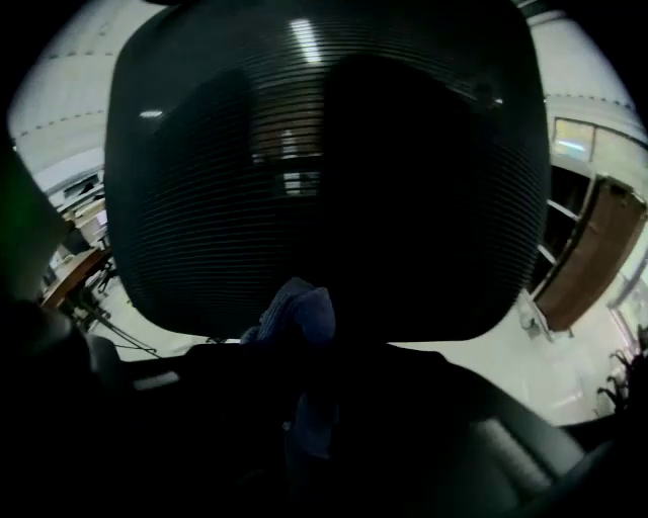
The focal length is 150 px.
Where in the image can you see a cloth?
(301, 305)

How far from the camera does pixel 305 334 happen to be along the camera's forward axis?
90mm

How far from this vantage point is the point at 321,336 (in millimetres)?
91
